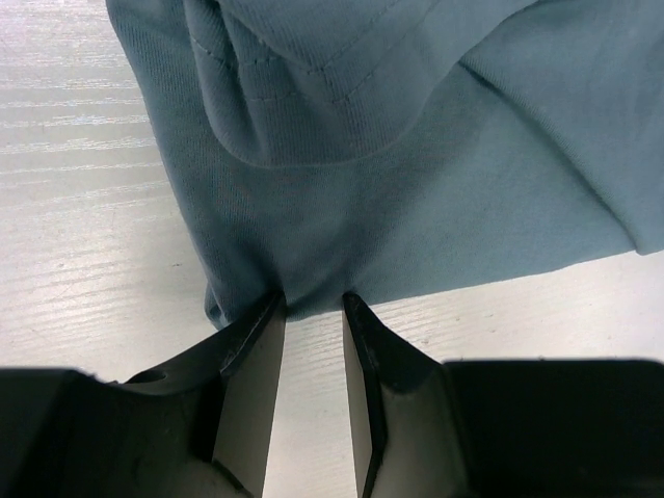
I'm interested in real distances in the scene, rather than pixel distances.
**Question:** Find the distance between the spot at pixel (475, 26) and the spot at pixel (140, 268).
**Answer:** 12.7 centimetres

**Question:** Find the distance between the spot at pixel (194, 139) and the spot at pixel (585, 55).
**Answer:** 13.3 centimetres

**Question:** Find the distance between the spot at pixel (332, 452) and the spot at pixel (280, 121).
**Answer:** 15.9 centimetres

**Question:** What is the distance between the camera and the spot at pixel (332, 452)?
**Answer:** 19.5 centimetres

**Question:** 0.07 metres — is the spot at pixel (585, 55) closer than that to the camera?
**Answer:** No

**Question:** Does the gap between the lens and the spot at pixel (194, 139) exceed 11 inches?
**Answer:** No

